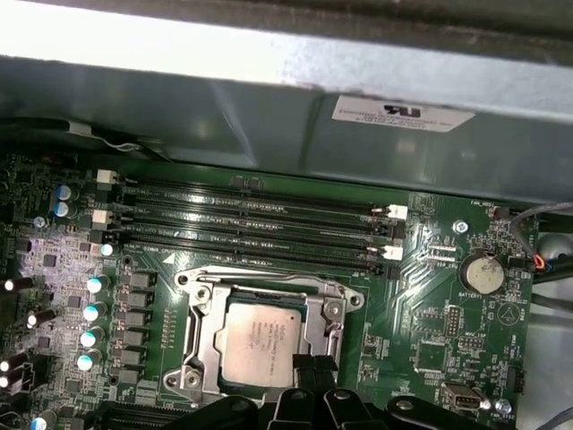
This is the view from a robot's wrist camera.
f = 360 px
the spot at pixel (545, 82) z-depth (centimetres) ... 4.4
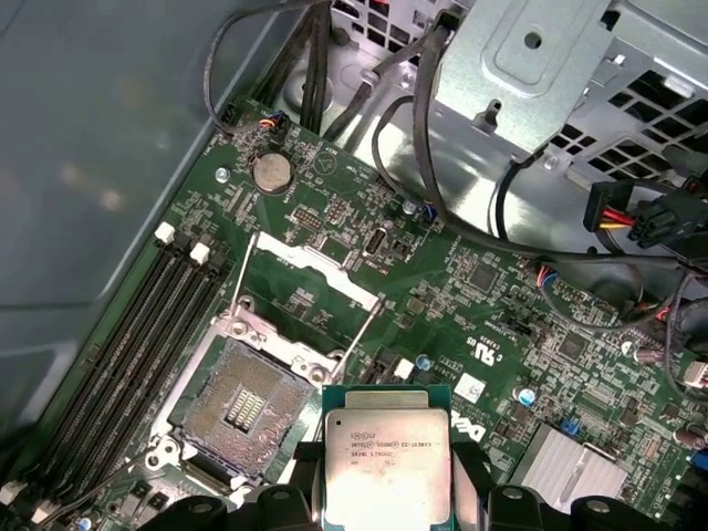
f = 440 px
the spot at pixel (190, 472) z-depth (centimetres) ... 22.1
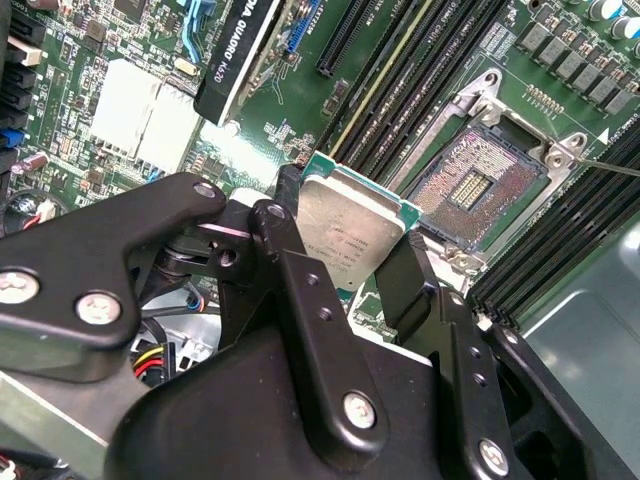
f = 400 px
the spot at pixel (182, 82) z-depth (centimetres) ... 18.4
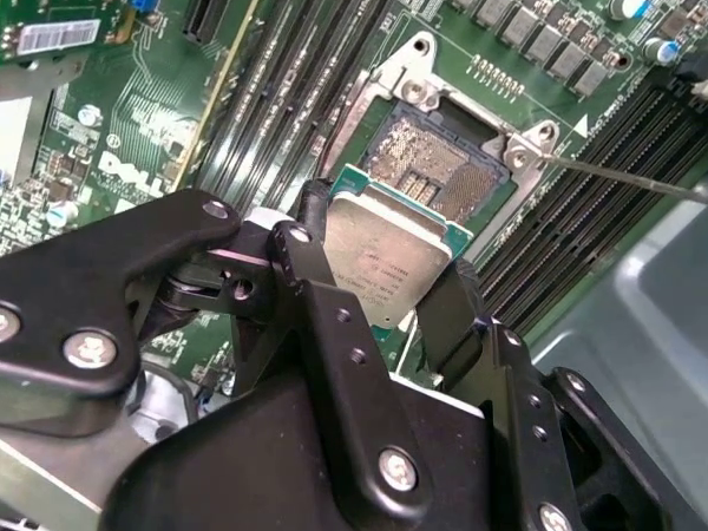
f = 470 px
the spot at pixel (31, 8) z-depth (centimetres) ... 10.2
